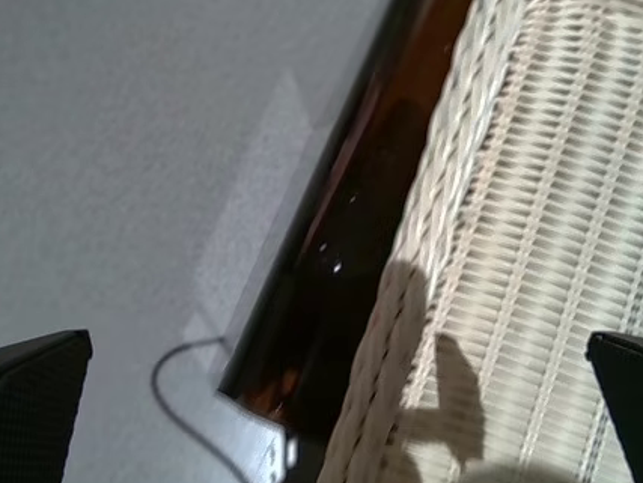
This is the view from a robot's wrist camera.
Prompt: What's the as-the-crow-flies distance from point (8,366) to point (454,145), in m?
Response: The distance is about 0.170 meters.

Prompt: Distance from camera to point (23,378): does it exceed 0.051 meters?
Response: Yes

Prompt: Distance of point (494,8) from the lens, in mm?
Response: 233 millimeters or so.

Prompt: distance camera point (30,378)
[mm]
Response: I'd say 87 millimeters.

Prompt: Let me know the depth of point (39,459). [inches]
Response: Looks like 3.5 inches.

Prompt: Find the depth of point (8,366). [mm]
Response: 84 millimeters.

